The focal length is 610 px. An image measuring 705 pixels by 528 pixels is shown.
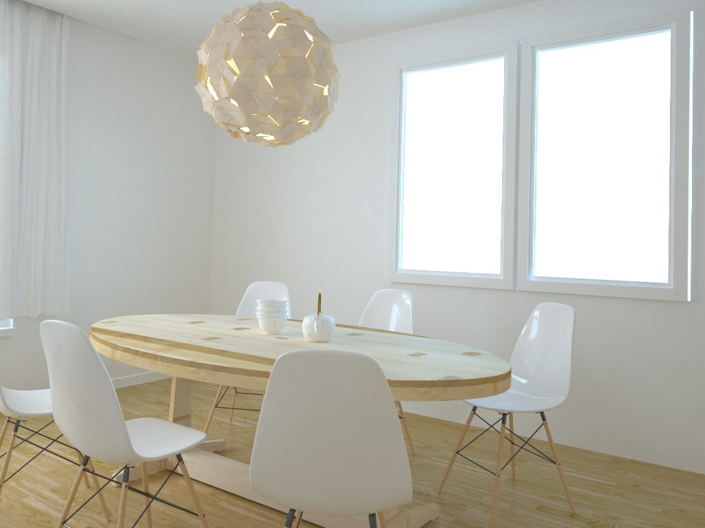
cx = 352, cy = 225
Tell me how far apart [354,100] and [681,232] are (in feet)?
7.90

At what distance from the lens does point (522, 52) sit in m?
3.80

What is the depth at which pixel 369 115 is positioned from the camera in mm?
4515

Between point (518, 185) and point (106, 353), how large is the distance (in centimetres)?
257

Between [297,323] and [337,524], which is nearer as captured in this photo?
[337,524]

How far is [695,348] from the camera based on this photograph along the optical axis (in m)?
3.23

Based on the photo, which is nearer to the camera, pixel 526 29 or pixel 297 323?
pixel 297 323

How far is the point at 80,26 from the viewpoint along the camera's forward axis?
14.5 ft

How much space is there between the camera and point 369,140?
451 cm

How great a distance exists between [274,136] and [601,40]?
2.12m

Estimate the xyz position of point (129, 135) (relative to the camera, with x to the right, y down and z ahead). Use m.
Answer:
(-1.75, -0.71, 4.77)

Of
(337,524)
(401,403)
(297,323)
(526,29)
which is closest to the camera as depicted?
(337,524)

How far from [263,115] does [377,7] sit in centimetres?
180

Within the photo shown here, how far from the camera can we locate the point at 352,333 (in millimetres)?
2931

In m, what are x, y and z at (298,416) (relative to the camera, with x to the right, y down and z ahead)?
(-0.13, 0.48, 1.52)

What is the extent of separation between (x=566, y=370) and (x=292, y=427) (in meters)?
1.63

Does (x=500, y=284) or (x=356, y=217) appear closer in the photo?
(x=500, y=284)

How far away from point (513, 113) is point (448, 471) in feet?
7.11

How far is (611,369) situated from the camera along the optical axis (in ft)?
11.4

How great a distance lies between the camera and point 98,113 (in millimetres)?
4554

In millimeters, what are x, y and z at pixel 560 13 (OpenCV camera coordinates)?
(1268, -1298, 3722)

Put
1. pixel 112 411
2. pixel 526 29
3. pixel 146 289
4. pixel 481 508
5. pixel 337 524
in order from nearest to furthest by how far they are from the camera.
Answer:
pixel 112 411 < pixel 337 524 < pixel 481 508 < pixel 526 29 < pixel 146 289

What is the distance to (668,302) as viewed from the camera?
3316 mm
